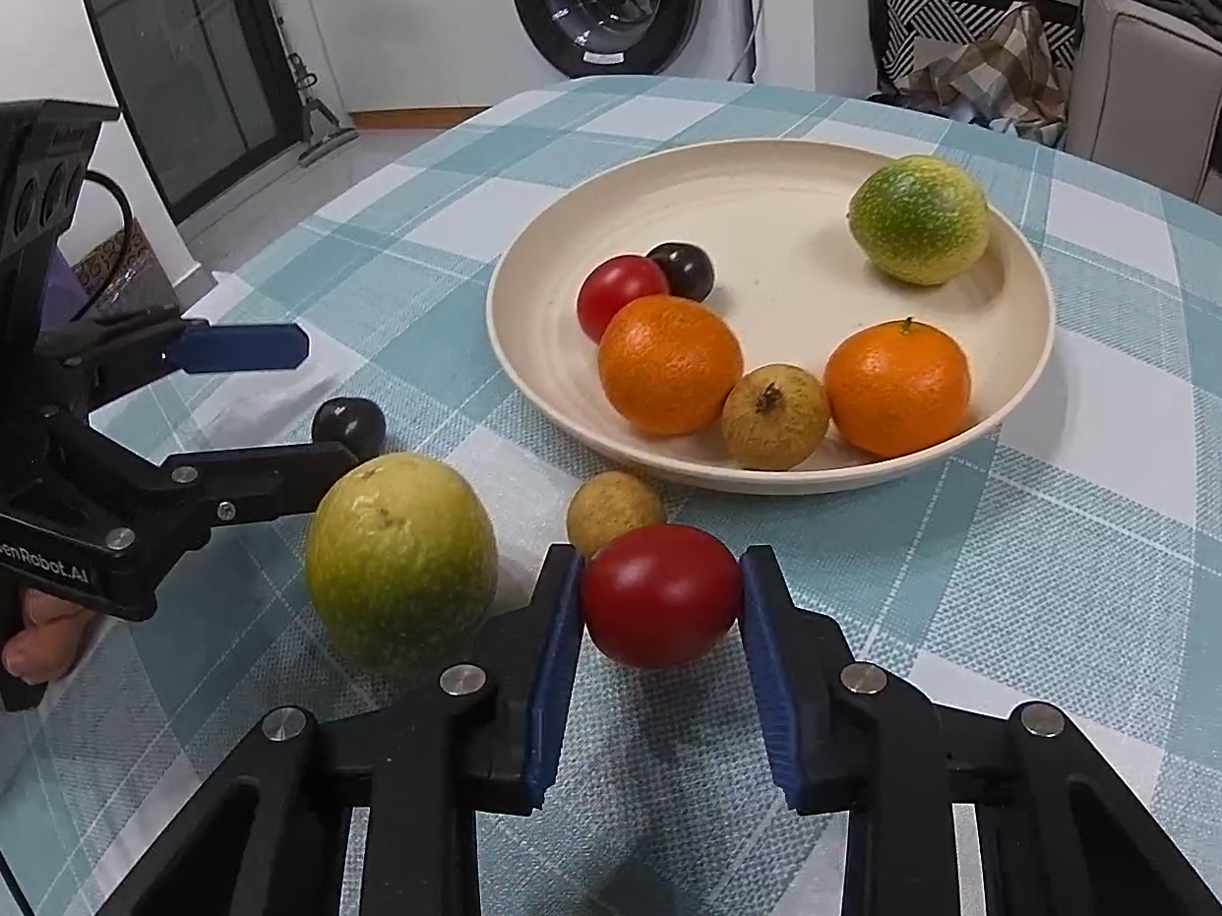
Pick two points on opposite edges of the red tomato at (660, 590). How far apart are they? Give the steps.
Real size: about 2.6 cm
Opposite edges: (650, 526), (673, 665)
Size in pixels = sqrt((673 - 650)^2 + (665 - 526)^2) = 141 px
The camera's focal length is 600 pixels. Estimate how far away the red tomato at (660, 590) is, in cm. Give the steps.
Distance from the camera = focal length * real size / size in pixels = 600 * 2.6 / 141 = 11.1 cm
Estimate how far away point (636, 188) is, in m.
0.263
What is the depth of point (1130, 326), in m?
0.188
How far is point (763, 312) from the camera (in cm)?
21.0
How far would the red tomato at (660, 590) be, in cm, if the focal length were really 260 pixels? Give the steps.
Distance from the camera = focal length * real size / size in pixels = 260 * 2.6 / 141 = 4.8 cm
